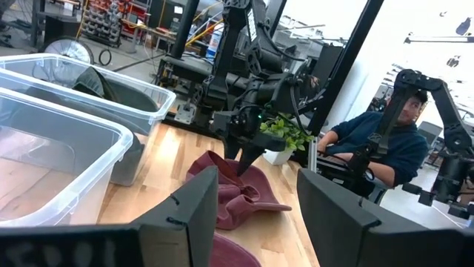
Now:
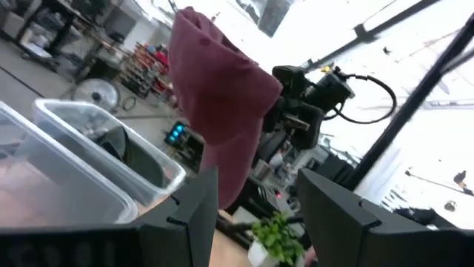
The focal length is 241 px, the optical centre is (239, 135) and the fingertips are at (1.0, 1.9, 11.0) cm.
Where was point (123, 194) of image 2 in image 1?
[113, 123]
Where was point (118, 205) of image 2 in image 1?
[112, 134]
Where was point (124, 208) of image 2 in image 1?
[117, 135]
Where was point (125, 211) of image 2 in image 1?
[120, 137]
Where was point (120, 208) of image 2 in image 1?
[114, 136]
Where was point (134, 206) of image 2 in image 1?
[128, 132]
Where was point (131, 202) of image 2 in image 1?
[124, 129]
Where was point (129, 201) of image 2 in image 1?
[122, 128]
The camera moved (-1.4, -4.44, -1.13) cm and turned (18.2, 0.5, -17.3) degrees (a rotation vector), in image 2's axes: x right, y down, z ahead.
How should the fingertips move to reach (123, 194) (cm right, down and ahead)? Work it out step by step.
In image 1: (113, 123)
Lens distortion: small
Without the rotation = (113, 123) rotated by (-18.2, -0.5, 17.3) degrees = (107, 161)
Parallax in y = 161 − 194 = -33 px
Pixels from centre = 161 − 135 = 26 px
Depth = (focal length × move down − pixels from centre × move ahead) ÷ parallax = (241 × (-4.44) − 26 × (-1.13)) ÷ (-33) = (-1070.04 − (-29.38)) ÷ (-33) = -1040.66 ÷ (-33) = 31.5 cm
Right of the camera ≈ -15.3 cm
Down from the camera ≈ 7.8 cm
From the fingertips = (right, down, depth) − fingertips = (-15.3, 7.8, 31.5) − (1.0, 1.9, 11.0) = (-16.3, 5.9, 20.5) cm
Would closing now pinch that exact spot? no
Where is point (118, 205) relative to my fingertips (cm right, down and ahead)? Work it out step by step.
In image 1: (112, 134)
Lens distortion: small
Without the rotation = (112, 134) rotated by (-18.2, -0.5, 17.3) degrees = (101, 172)
Parallax in y = 172 − 205 = -33 px
Pixels from centre = 172 − 135 = 37 px
Depth = (focal length × move down − pixels from centre × move ahead) ÷ parallax = (241 × (-4.44) − 37 × (-1.13)) ÷ (-33) = (-1070.04 − (-41.81)) ÷ (-33) = -1028.23 ÷ (-33) = 31.2 cm
Right of the camera = (x − centre x) × depth ÷ focal length = (118 − 239) × 31.2 ÷ 241 = -15.7 cm
Down from the camera = (y − centre y) × depth ÷ focal length = (205 − 135) × 31.2 ÷ 241 = 9.1 cm
From the fingertips = (right, down, depth) − fingertips = (-15.7, 9.1, 31.2) − (1.0, 1.9, 11.0) = (-16.7, 7.2, 20.2) cm
Would closing now pinch that exact spot? no
